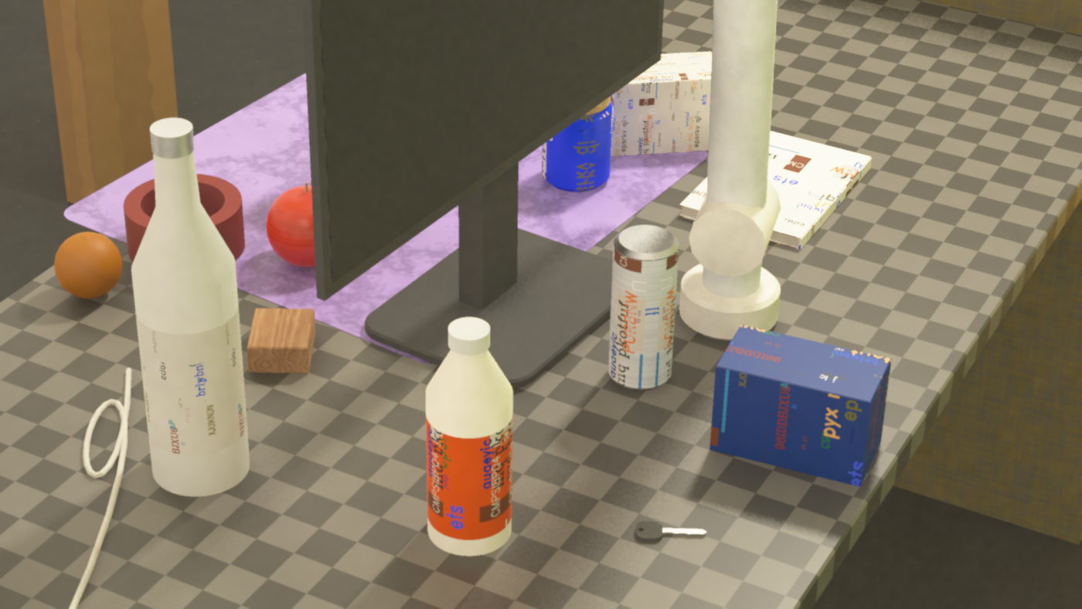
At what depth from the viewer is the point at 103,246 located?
6.000 ft

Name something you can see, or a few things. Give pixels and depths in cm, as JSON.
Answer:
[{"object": "monitor", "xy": [461, 139], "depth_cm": 169.0}, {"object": "ball", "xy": [88, 265], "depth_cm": 181.8}]

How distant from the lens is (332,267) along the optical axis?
1588 mm

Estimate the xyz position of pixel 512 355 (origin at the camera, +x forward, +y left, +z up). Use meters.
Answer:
(1.771, 0.025, -0.043)

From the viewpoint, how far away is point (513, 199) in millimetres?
1817

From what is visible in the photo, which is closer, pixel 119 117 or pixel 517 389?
pixel 517 389

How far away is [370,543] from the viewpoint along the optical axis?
5.163 ft

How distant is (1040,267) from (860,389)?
38.55 inches

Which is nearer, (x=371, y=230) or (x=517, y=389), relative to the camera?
(x=371, y=230)

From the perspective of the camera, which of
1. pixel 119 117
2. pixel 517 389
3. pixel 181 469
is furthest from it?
pixel 119 117

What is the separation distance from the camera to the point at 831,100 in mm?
2207

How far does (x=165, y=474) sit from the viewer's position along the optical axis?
1.617 meters

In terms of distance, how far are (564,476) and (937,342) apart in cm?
38.1

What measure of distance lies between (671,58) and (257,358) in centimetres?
58.4

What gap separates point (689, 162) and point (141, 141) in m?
1.537

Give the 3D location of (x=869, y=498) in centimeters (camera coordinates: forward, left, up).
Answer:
(163.3, -25.6, -15.1)

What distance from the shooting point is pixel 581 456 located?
1670mm

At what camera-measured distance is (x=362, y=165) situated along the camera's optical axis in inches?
62.15
